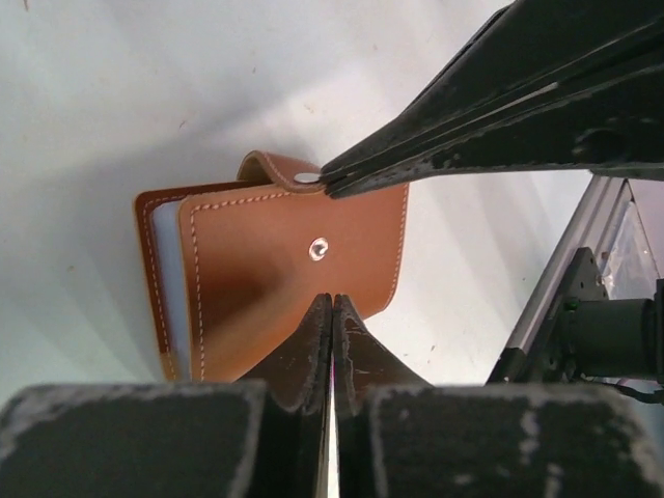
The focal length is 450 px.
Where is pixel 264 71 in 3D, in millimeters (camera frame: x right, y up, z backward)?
(-32, 84, -210)

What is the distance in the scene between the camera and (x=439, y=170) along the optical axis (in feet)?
0.37

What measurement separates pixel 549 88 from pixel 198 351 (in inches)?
4.62

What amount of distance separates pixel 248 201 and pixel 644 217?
2.084 feet

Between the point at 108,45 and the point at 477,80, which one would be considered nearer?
the point at 477,80

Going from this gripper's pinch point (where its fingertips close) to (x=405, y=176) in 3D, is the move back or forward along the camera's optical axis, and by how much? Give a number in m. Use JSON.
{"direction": "back", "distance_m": 0.030}

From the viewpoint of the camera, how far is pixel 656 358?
310 mm

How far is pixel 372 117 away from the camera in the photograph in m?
0.26

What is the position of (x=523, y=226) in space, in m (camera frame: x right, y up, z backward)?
(0.158, 0.018, -0.364)

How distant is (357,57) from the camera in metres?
0.26

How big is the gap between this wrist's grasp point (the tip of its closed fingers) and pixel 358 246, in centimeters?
3.3

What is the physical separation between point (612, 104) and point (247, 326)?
0.382 ft

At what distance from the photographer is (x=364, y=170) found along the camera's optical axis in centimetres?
12.7

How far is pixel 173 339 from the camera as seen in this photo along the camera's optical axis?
152mm

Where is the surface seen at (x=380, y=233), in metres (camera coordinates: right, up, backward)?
(0.020, 0.006, -0.181)

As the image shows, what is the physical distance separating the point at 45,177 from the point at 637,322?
374mm

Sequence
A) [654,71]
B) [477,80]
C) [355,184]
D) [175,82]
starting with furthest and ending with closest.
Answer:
[175,82], [355,184], [477,80], [654,71]

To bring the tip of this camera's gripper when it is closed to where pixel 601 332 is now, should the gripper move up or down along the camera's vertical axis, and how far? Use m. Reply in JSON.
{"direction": "down", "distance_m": 0.046}

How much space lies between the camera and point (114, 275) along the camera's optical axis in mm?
156

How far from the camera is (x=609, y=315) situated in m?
0.34

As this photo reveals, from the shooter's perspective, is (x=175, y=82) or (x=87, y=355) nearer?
(x=87, y=355)

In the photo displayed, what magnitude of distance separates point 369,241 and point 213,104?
8.9cm

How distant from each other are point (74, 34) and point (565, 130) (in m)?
0.16

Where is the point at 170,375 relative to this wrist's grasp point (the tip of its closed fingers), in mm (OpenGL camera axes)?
(-58, -27, -10)

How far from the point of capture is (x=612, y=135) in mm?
83

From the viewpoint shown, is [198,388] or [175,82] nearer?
[198,388]

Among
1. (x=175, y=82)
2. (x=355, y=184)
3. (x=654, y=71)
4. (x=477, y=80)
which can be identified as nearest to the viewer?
(x=654, y=71)
